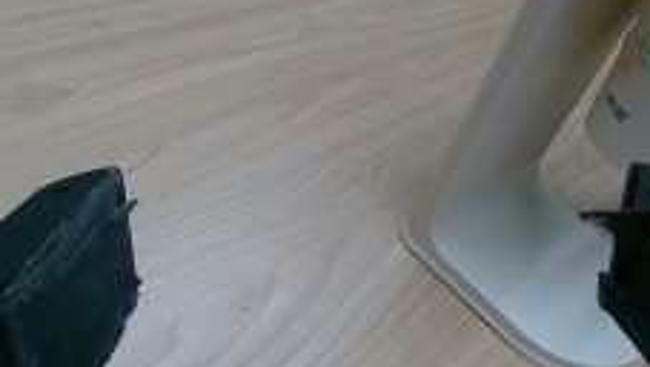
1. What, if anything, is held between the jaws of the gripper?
The gripper does not appear to be holding anything.
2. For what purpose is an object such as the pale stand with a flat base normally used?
Supporting or holding something upright.
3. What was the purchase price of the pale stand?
The price of the stand cannot be determined from the photo.
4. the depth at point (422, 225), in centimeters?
31.7
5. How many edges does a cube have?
Twelve edges.
